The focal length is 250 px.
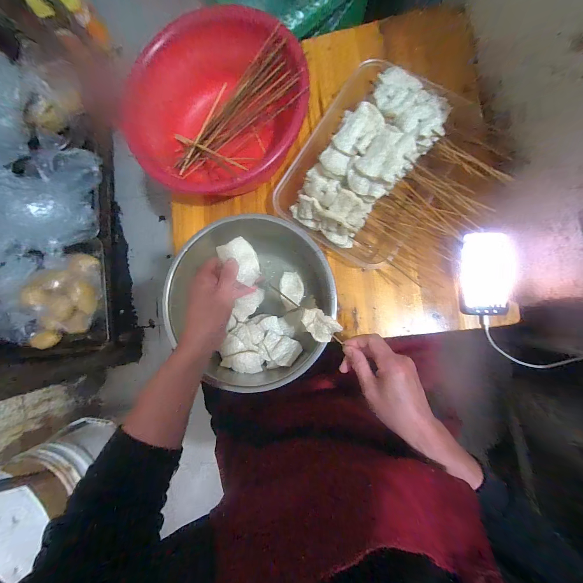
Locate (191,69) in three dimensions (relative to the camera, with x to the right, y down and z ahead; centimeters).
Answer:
(-22.0, -49.0, 55.0)

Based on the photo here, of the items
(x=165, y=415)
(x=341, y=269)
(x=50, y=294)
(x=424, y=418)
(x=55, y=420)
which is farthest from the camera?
(x=55, y=420)

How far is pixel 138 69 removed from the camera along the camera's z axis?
0.48m

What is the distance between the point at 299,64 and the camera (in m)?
0.44

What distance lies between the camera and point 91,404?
1214 mm

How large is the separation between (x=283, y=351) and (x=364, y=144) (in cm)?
36.8

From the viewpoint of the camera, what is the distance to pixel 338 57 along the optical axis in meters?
0.56

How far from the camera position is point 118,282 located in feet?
4.00

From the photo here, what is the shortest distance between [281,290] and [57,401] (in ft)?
4.07

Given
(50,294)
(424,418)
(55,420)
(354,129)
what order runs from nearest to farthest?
(424,418) < (354,129) < (50,294) < (55,420)

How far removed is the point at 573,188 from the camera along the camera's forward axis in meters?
0.35

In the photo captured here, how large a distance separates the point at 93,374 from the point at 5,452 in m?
0.37

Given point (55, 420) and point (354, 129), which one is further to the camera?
point (55, 420)

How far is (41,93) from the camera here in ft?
2.72

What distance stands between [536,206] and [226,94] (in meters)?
0.61

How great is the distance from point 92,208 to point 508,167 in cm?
125.9

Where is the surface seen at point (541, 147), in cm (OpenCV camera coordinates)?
(39.5, -22.7, 39.3)

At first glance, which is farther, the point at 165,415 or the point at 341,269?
the point at 341,269

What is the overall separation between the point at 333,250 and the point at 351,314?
0.14 metres

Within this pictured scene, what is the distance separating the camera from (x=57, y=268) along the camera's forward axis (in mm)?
987

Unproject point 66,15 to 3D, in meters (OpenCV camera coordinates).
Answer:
(-1.054, -1.295, 1.169)

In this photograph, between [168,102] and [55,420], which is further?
[55,420]

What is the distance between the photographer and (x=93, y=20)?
1.20 meters
